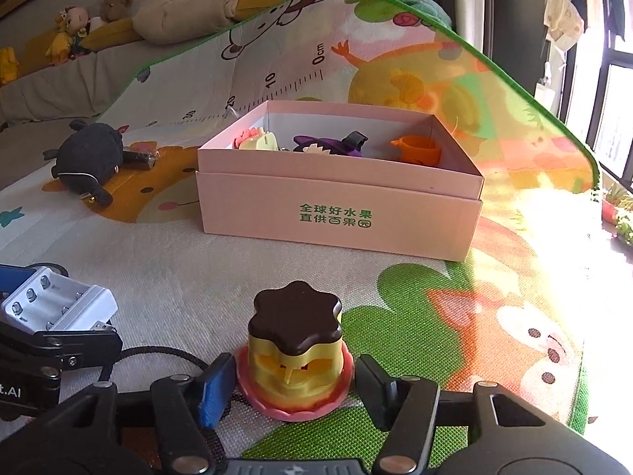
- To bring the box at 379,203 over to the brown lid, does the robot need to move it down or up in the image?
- down
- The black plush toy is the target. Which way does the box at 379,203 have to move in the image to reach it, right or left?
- left
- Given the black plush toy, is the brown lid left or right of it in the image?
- right
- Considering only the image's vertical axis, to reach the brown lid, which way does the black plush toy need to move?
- down
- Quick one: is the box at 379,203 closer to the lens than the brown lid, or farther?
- farther
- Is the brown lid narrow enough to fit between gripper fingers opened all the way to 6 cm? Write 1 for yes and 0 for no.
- 1
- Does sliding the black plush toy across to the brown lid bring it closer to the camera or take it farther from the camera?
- closer
